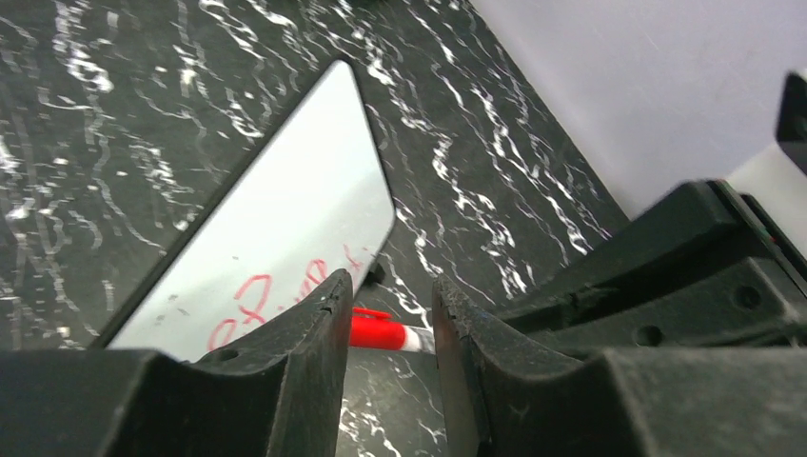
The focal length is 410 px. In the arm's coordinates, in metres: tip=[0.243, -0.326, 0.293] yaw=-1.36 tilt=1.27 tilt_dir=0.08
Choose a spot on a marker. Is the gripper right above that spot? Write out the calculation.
Marker: at (379, 333)
Spot straight below the gripper: (279, 347)
Error right in the picture ≈ 0.001 m
Error up in the picture ≈ -0.016 m, ignoring height (the point only appears above the landing spot because of the viewpoint)
Picture right, in the arm's axes = (cos(yaw), sin(yaw)) = (cos(-1.36), sin(-1.36)) = (0.209, -0.978)
Picture up, in the arm's axes = (-sin(yaw), cos(yaw)) = (0.978, 0.209)
Move = error right × picture right + error up × picture up = 0.001 × (0.209, -0.978) + (-0.016) × (0.978, 0.209) = (-0.015, -0.004) m
Goal = tip + move = (0.243, -0.326) + (-0.015, -0.004) = (0.228, -0.330) m
Length of the move = √((-0.015)² + (-0.004)²) = 0.016 m
Lined up (within 0.02 m)? 0.016 < 0.02, so yes
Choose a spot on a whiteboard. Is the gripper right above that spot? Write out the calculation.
Whiteboard: at (298, 224)
Spot straight below the gripper: (279, 347)
Error right in the picture ≈ -0.014 m, ignoring height (the point only appears right of the landing spot because of the viewpoint)
Error up in the picture ≈ 0.072 m
Picture right, in the arm's axes = (cos(yaw), sin(yaw)) = (cos(-1.36), sin(-1.36)) = (0.209, -0.978)
Picture up, in the arm's axes = (-sin(yaw), cos(yaw)) = (0.978, 0.209)
Move = error right × picture right + error up × picture up = -0.014 × (0.209, -0.978) + 0.072 × (0.978, 0.209) = (0.067, 0.029) m
Goal = tip + move = (0.243, -0.326) + (0.067, 0.029) = (0.310, -0.297) m
Length of the move = √(0.067² + 0.029²) = 0.073 m
Lined up (within 0.02 m)? 0.073 ≥ 0.02, so no
